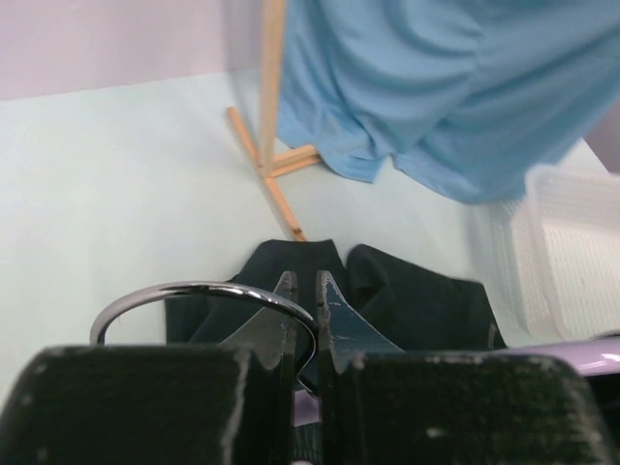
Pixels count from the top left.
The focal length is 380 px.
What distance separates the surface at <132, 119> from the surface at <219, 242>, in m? Around 0.260 meters.
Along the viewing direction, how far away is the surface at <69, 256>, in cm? Around 49.7 centimeters.
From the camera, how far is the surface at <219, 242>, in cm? Somewhere near 53.2 centimeters.
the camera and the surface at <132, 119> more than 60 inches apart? No
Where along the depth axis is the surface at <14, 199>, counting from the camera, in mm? Maybe 521 millimeters.
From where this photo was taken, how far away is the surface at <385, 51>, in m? Somewhere near 0.502 meters.
